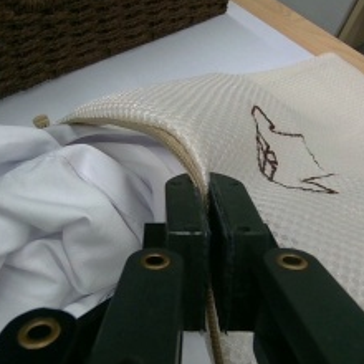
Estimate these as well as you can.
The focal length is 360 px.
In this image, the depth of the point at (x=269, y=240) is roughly 7.8 cm.
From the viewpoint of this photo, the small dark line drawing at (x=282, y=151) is 26.5 cm away.
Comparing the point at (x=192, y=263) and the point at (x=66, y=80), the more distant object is the point at (x=66, y=80).
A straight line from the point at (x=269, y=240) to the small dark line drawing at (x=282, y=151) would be 19.8 cm long.
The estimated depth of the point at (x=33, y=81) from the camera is 28.6 cm.
